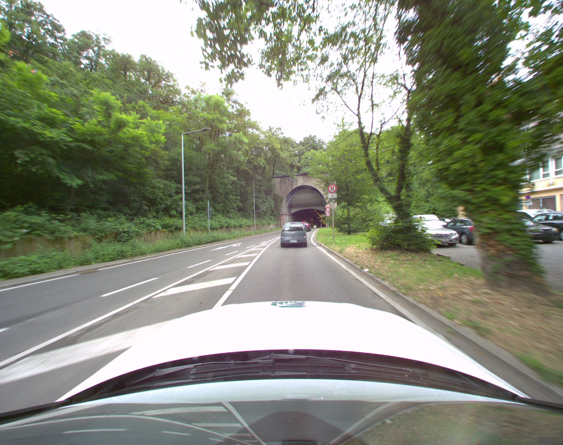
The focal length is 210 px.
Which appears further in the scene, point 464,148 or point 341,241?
point 341,241

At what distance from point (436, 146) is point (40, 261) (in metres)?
11.9

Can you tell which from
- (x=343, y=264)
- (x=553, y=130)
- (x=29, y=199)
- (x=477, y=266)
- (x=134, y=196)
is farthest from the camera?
(x=134, y=196)

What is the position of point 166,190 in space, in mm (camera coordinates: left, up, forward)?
(9316, 2350, 16436)

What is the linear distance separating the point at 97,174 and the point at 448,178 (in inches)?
636

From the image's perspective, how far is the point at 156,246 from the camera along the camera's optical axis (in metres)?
12.1

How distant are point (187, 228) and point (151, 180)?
162 inches

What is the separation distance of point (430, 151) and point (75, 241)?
12.9 meters

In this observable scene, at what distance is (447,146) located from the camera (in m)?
3.33

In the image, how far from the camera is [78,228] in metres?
9.81

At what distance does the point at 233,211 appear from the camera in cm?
2884

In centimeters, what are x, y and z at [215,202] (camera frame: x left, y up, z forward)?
(844, 229, 2553)

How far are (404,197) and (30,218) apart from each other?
14506mm

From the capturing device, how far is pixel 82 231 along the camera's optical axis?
966cm

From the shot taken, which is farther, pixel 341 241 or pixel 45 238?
pixel 341 241

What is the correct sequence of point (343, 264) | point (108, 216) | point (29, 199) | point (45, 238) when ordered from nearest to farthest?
point (343, 264) → point (45, 238) → point (29, 199) → point (108, 216)

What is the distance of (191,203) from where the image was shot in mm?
21388

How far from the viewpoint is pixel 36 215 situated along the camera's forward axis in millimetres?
9614

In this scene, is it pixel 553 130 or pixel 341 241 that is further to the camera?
pixel 341 241

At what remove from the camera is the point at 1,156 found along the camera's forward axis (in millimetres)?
8330

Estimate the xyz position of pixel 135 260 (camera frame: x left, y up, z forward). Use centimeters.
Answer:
(686, -177, 965)

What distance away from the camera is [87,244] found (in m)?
9.46

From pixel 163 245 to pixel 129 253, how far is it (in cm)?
230
